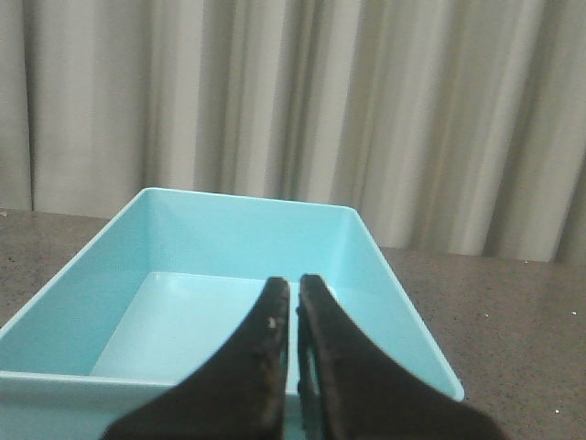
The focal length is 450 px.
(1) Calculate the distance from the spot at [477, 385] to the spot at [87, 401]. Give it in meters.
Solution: 0.330 meters
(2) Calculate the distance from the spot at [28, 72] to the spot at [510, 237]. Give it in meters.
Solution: 0.752 meters
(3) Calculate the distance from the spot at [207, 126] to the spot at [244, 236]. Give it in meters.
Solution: 0.219 meters
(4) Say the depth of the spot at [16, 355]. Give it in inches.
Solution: 9.5 inches
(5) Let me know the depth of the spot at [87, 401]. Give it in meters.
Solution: 0.214 meters
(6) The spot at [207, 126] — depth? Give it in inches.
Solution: 25.9 inches
